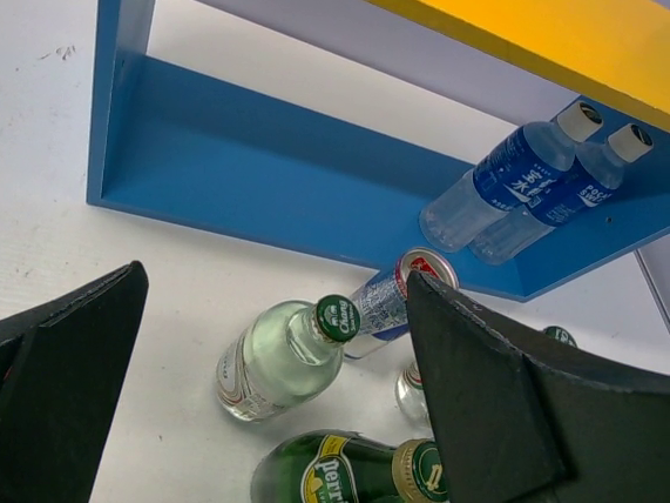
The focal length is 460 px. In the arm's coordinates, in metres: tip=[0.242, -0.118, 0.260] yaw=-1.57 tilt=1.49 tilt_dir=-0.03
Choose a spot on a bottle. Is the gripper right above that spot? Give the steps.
Bottle: at (288, 356)
Spot straight below the gripper: (147, 421)
Error right in the picture: about 0.056 m
Error up in the picture: about 0.018 m
Picture right, in the arm's axes = (cos(yaw), sin(yaw)) = (cos(-1.57), sin(-1.57)) = (0.001, -1.000)
Picture up, in the arm's axes = (-sin(yaw), cos(yaw)) = (1.000, 0.001)
Move = error right * picture right + error up * picture up = 0.056 * (0.001, -1.000) + 0.018 * (1.000, 0.001) = (0.018, -0.056) m
New position = tip + move = (0.242, -0.118) + (0.018, -0.056) = (0.260, -0.174) m
Distance to move = sqrt(0.018^2 + (-0.056)^2) = 0.059 m
Lined up (within 0.02 m)? 0.059 >= 0.02, so no
